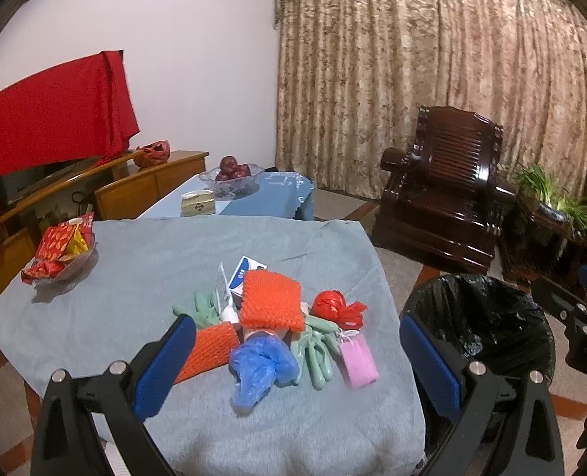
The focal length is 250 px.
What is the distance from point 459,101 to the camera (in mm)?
1400

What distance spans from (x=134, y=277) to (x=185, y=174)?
3.841 ft

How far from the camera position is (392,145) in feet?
6.627

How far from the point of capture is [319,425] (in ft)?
0.793

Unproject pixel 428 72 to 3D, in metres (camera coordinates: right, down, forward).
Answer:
(1.085, -1.374, 1.458)

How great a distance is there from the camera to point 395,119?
1897 mm

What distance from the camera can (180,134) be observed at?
1752mm

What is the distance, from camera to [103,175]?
1.125 m

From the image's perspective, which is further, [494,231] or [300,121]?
[300,121]

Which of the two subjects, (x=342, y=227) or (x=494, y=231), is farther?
(x=494, y=231)

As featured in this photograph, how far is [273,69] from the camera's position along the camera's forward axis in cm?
228.1

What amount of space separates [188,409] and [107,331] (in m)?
0.251

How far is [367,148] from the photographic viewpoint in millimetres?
2163

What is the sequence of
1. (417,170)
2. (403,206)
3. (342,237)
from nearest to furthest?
(342,237) < (403,206) < (417,170)

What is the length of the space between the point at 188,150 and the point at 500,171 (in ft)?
8.112

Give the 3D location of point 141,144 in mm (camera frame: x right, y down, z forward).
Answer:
(-1133, -709, 1503)

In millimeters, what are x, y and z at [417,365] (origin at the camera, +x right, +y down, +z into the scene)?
(53, 54, 85)

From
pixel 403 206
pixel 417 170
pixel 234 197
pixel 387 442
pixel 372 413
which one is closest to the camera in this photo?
pixel 387 442

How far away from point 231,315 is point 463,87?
7.102ft

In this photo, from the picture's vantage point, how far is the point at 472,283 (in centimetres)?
43.1

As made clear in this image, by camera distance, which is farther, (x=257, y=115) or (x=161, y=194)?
(x=257, y=115)

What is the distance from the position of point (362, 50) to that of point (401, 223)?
1.699 m

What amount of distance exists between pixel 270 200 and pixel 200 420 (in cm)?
77.4
